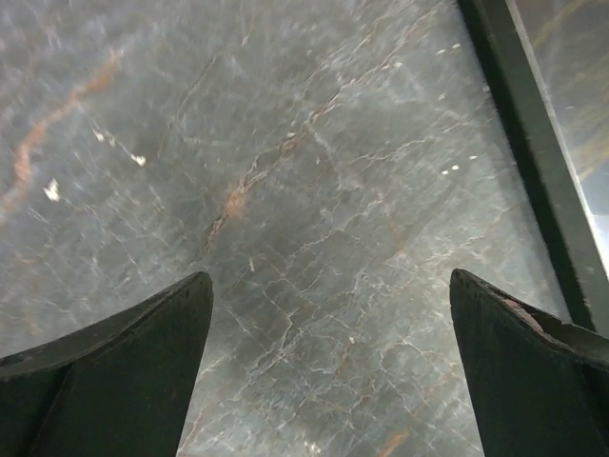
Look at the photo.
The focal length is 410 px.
Input: Range to pixel (569, 300)?
(A) 48 cm (B) 25 cm
Output: B
Input: what depth is pixel (402, 403) at
(A) 24 cm (B) 14 cm (C) 72 cm (D) 41 cm
Output: A
Input: Could you estimate how far pixel (257, 137) is from the camera?
(A) 24 cm (B) 12 cm (C) 17 cm
Output: A
Input: What depth would a depth sensor at the camera report for pixel (564, 209)?
(A) 25 cm (B) 12 cm
Output: A
Input: Checking: how far is pixel (331, 28) from my camera right now?
(A) 36 cm (B) 25 cm (C) 53 cm
Output: B
Input: pixel (202, 67) further than 40 cm from cam
(A) No (B) Yes
Output: A
